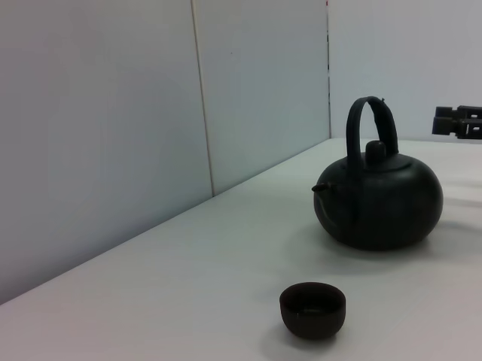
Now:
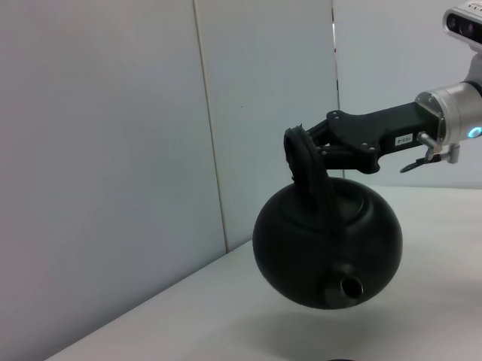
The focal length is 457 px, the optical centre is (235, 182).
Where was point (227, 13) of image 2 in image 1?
out of view
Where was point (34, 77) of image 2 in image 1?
[28, 13]
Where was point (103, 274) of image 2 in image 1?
[95, 208]
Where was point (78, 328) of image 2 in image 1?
[71, 257]
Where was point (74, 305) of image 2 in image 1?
[67, 236]
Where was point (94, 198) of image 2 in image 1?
[86, 136]
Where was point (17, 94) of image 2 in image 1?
[12, 28]
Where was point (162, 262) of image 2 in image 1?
[151, 201]
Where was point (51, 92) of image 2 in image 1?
[45, 29]
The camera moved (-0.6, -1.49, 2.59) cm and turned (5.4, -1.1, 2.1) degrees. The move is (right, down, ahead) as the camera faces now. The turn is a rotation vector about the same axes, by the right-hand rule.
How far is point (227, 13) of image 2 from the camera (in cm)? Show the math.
In image 1: out of view, so can't triangulate
Depth by eye ~ 66.0 cm
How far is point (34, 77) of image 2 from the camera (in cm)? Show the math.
In image 1: (28, 13)
Lens distortion: small
Corrected for the turn = (28, 13) rotated by (-5.4, 1.1, -2.1) degrees = (39, 69)
Parallax in y = 69 - 77 = -8 px, too small to triangulate
Depth by eye ~ 44.6 cm
